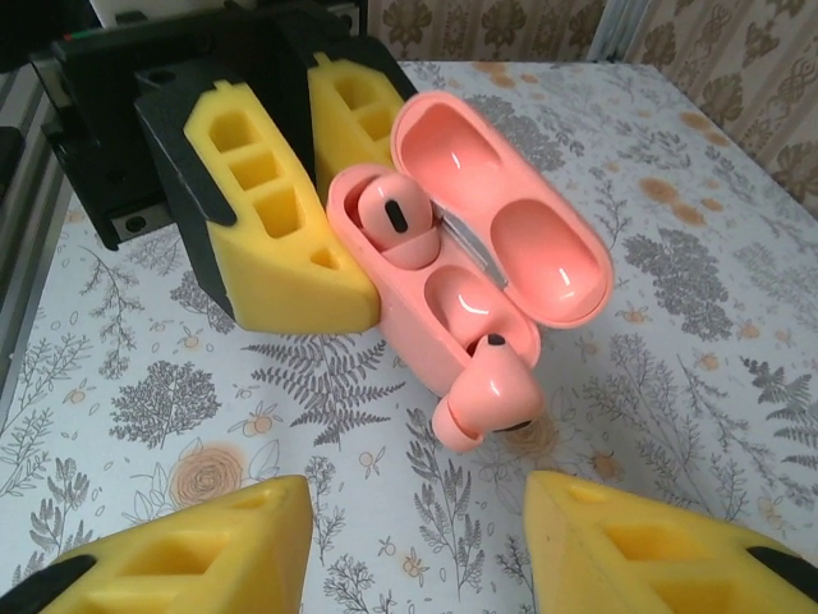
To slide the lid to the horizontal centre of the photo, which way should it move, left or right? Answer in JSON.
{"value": "left"}
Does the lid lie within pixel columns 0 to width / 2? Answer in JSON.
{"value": "no"}
